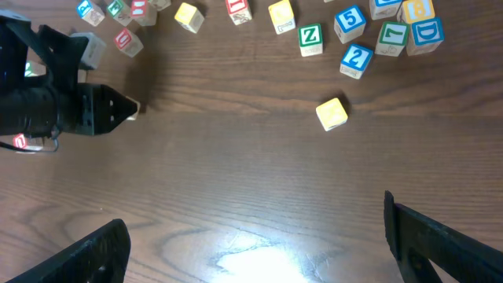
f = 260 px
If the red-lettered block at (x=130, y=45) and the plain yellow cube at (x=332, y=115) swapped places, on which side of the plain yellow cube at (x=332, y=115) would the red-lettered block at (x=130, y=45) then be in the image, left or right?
right
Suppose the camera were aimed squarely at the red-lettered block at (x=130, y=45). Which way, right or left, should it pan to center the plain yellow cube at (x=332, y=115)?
right
